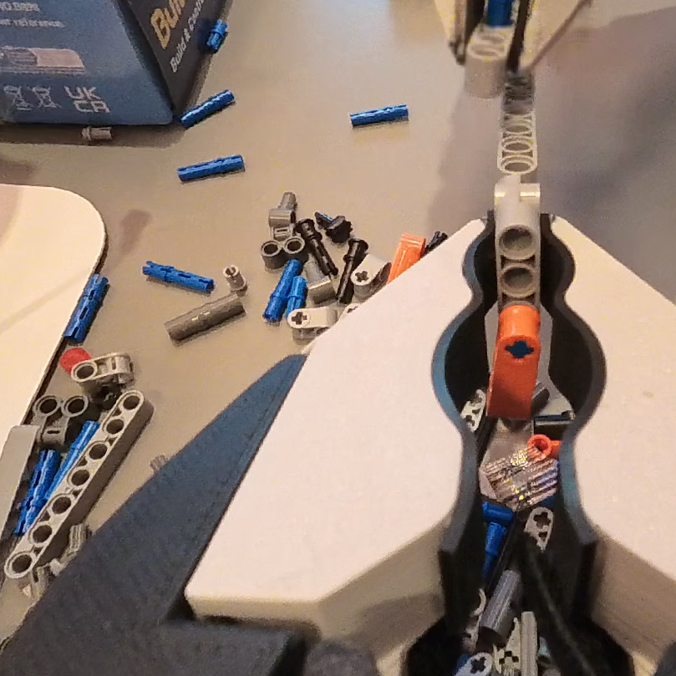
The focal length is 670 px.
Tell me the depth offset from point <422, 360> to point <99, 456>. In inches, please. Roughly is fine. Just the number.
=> 5
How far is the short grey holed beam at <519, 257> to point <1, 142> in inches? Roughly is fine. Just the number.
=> 10
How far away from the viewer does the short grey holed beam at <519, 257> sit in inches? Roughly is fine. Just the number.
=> 4
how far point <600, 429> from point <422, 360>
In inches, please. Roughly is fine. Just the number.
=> 1
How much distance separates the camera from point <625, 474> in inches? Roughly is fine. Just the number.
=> 3
